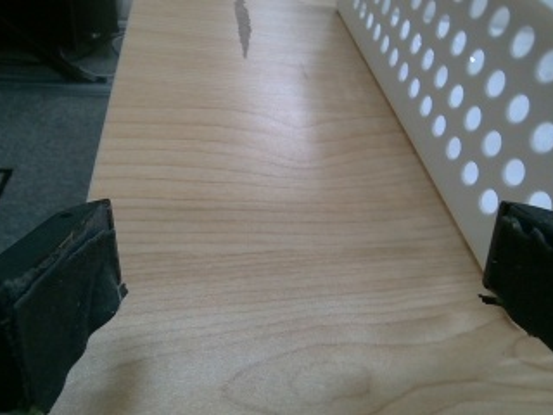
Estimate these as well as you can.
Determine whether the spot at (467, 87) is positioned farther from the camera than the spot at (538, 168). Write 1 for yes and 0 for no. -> 1
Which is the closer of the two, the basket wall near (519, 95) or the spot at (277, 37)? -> basket wall near (519, 95)
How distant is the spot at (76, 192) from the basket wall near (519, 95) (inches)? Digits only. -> 39.2
